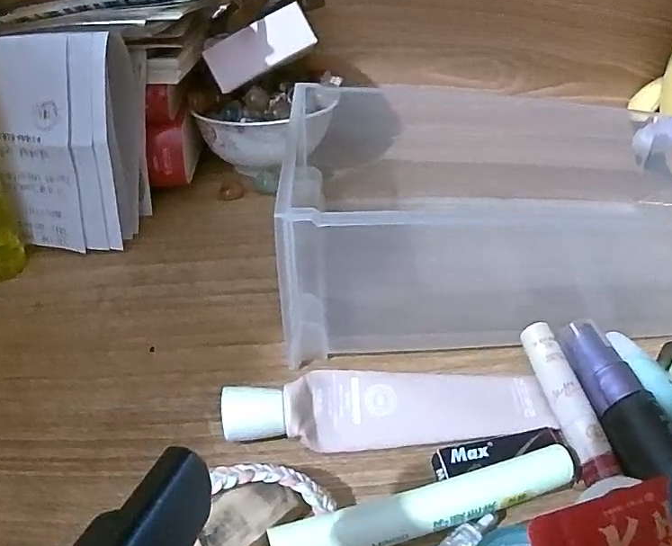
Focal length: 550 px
Of the surface at [573, 47] and the surface at [671, 270], the shallower in depth is the surface at [671, 270].
Measured from the camera, the surface at [264, 295] is eleven inches away.
In camera coordinates, the surface at [235, 15] has a depth of thirteen inches.
